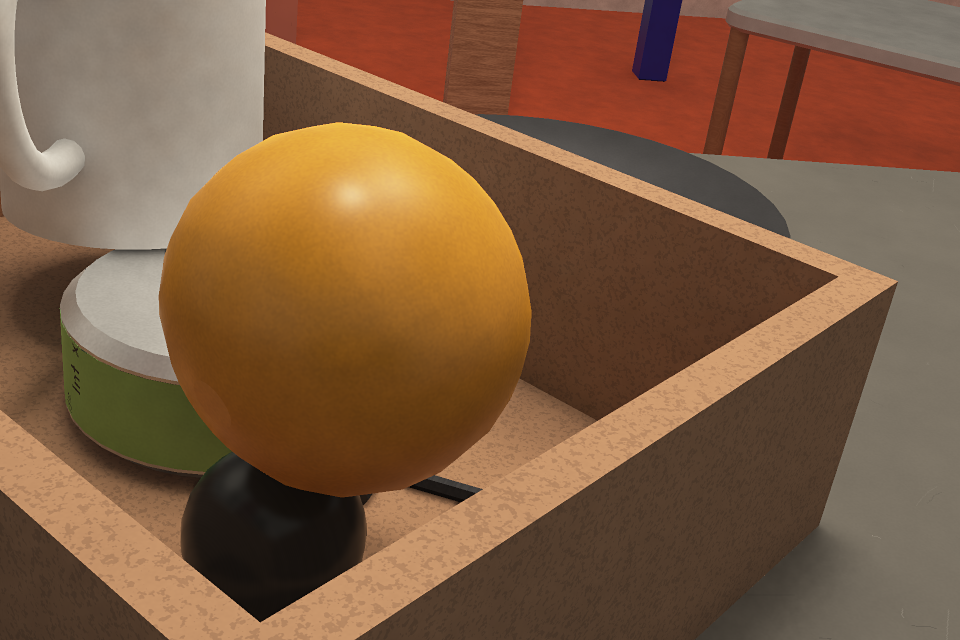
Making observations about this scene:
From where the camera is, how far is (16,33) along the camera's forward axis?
0.308 meters

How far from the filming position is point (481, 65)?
2389 mm

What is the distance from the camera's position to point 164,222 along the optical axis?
1.072ft

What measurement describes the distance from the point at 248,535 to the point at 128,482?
0.242 feet

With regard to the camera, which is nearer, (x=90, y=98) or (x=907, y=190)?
(x=90, y=98)

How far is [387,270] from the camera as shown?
195 millimetres

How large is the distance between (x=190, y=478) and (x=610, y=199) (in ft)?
0.441

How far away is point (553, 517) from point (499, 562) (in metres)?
0.013

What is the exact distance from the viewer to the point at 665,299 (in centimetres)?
31.6

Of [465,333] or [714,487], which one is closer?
[465,333]

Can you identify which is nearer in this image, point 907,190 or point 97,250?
point 97,250

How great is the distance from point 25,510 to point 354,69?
24.2 cm

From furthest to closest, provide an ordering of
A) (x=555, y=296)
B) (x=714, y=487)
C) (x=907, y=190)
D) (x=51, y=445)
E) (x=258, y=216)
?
(x=907, y=190)
(x=555, y=296)
(x=51, y=445)
(x=714, y=487)
(x=258, y=216)

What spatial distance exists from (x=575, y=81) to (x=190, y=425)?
2.686 m

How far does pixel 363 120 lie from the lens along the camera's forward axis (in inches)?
14.72

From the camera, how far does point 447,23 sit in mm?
3239

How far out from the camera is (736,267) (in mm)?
298

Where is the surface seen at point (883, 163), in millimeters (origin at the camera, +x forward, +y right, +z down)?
(2597, 907, -352)

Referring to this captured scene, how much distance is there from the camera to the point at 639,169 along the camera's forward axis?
1.721ft

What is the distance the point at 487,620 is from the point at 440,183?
7.7cm

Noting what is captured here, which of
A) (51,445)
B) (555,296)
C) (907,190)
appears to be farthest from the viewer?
(907,190)

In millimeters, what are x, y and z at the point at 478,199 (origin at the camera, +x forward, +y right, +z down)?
(214, 0, -22)

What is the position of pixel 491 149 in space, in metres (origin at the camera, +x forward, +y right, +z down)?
(0.341, 0.003, -0.050)
